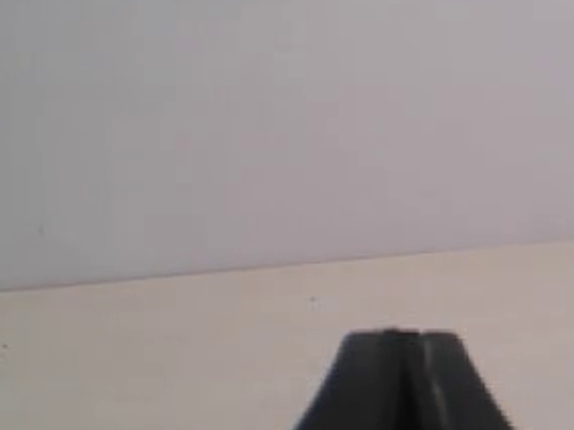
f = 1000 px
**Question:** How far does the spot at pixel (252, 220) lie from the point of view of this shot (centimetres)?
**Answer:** 78.2 cm

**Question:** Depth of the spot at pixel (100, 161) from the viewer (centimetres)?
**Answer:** 70.6 cm

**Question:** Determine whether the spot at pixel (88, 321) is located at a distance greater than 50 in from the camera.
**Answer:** no

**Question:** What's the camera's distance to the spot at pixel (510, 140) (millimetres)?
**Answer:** 853 mm

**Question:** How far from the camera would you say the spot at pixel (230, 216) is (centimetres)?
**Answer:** 77.2 cm

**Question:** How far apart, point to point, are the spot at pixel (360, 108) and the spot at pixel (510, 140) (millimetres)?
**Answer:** 160 mm

